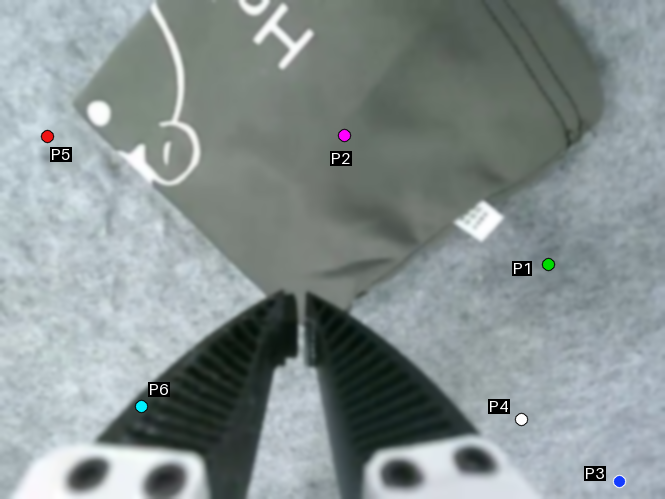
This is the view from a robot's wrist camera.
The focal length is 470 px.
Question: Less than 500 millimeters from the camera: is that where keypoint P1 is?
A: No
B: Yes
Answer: B

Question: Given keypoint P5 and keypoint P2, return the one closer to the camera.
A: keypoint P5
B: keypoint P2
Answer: B

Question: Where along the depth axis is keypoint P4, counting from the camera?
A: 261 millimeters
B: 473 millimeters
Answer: A

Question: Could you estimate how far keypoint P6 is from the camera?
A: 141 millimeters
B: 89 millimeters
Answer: B

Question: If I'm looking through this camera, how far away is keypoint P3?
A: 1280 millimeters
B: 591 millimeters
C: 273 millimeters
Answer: C

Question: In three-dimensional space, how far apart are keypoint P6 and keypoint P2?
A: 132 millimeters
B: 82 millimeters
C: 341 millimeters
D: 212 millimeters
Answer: A

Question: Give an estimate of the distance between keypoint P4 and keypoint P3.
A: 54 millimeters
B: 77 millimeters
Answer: B

